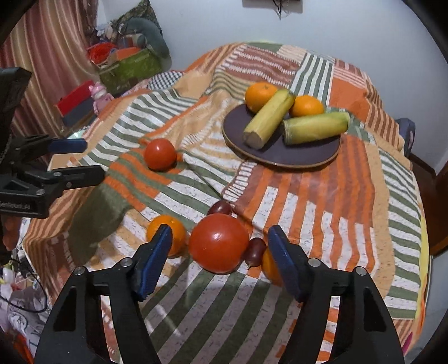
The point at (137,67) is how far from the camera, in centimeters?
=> Approximately 107.9 centimeters.
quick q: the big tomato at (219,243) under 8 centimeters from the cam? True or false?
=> False.
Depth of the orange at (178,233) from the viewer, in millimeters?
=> Looks like 141 millimeters.
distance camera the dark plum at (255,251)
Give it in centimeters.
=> 13.6 centimeters or so.
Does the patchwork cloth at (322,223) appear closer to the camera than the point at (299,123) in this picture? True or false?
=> True.
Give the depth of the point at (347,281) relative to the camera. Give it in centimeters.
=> The depth is 5.7 centimeters.
